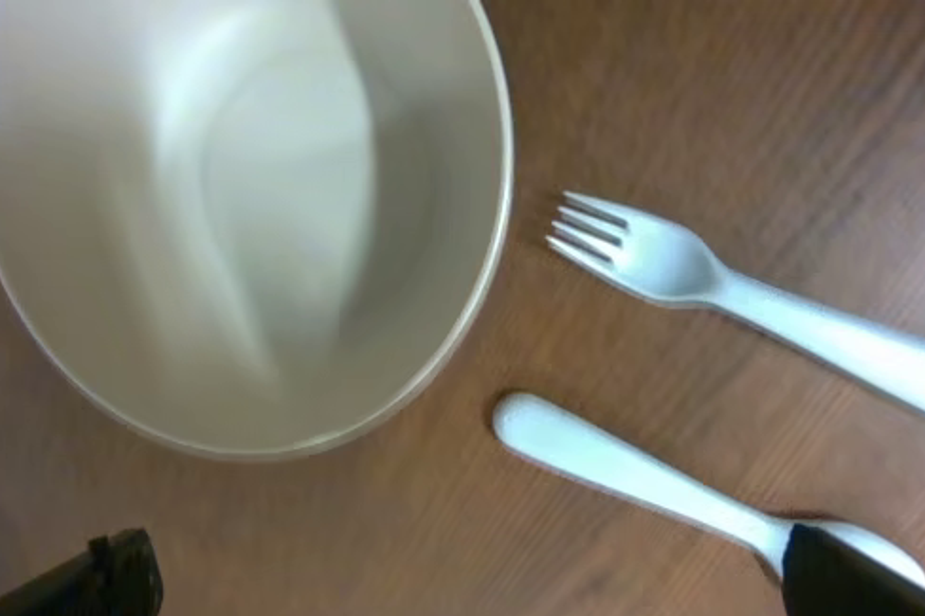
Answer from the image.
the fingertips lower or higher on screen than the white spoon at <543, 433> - lower
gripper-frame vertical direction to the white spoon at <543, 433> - down
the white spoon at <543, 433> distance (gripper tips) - 13.6 cm
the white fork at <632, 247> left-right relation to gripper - right
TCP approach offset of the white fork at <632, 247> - 13.0 cm
